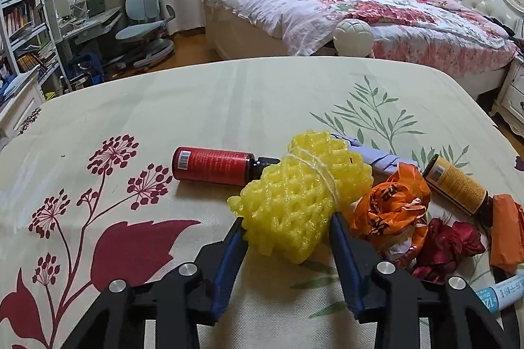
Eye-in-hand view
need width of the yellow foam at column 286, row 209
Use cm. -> 4
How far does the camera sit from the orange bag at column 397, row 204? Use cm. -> 11
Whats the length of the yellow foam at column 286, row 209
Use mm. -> 68
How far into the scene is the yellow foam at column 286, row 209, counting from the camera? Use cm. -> 10
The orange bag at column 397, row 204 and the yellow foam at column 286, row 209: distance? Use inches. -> 2
